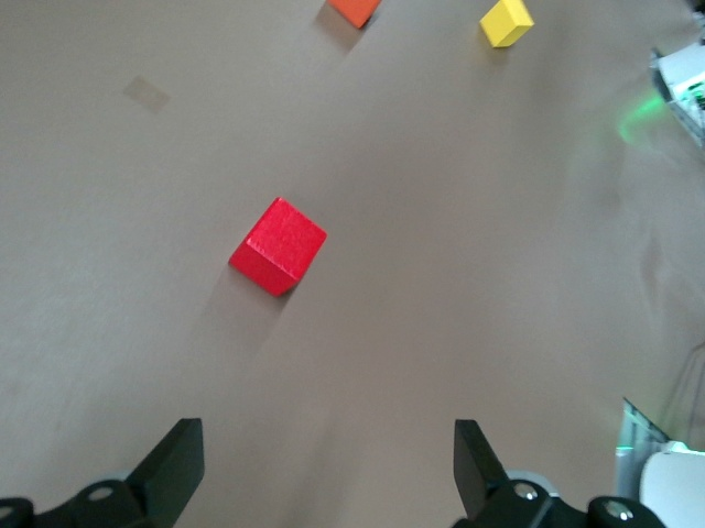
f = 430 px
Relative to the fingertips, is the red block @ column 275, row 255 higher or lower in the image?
Higher.
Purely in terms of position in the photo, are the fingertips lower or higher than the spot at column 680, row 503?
Higher.
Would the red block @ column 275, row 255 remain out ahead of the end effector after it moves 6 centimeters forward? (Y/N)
Y.
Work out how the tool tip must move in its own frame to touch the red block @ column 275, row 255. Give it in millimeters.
48 millimeters to the left, 59 millimeters up, 153 millimeters forward.
